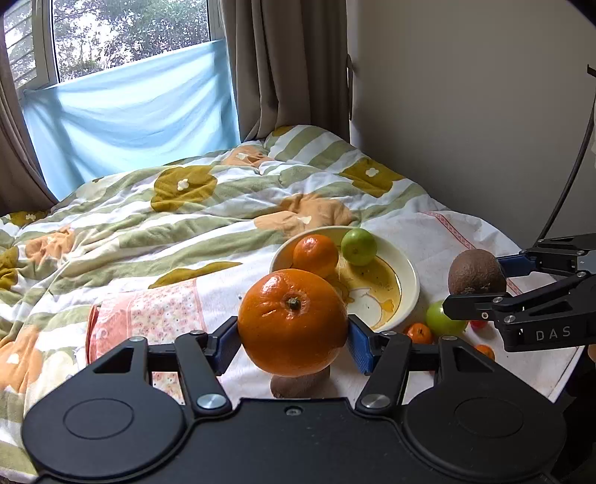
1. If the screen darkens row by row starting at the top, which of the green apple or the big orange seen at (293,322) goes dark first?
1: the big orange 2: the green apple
2
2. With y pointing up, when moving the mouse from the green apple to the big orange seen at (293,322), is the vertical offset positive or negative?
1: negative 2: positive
1
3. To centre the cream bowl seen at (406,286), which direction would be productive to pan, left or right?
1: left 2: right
2
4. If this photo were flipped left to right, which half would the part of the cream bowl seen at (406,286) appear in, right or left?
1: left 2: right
1
